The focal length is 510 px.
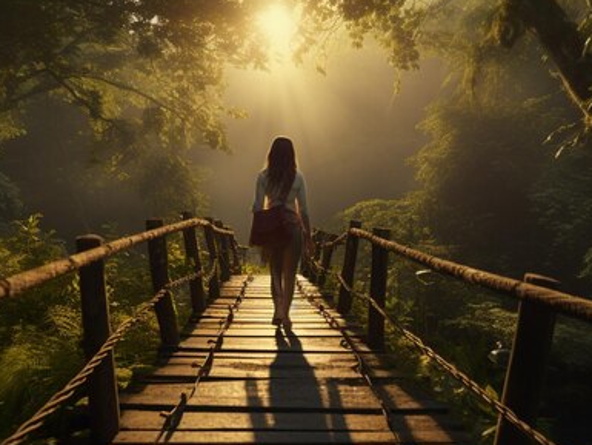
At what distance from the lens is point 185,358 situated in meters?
4.75

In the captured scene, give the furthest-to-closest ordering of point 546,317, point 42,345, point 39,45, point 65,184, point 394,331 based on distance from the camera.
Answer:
1. point 65,184
2. point 39,45
3. point 394,331
4. point 42,345
5. point 546,317

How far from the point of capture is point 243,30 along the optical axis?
13.8 m

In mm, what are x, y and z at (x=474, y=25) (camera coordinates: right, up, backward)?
(8011, 8845, -23459)

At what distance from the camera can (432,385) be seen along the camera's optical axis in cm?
466

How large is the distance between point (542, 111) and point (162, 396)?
2428cm

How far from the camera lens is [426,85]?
48.7 meters

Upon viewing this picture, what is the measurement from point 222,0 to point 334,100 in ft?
137

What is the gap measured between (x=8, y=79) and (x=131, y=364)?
13450 millimetres

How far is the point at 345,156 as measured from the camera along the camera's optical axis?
5241 cm

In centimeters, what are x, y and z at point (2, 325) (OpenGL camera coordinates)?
(-328, -115, -552)

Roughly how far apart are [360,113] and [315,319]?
48.1 m

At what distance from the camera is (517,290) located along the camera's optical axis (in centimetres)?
232

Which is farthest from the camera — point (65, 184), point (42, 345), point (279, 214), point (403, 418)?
point (65, 184)

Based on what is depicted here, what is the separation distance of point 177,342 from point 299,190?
2.13 m

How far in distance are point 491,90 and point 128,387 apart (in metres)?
13.8

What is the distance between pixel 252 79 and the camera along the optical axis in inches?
2254

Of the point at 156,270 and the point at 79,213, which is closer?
the point at 156,270

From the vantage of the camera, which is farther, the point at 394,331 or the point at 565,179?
the point at 565,179

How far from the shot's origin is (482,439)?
3592 mm

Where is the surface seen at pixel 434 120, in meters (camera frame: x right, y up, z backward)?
(6.46, 4.73, -24.16)

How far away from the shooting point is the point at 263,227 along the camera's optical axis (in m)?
5.65

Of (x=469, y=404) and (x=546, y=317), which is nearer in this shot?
(x=546, y=317)
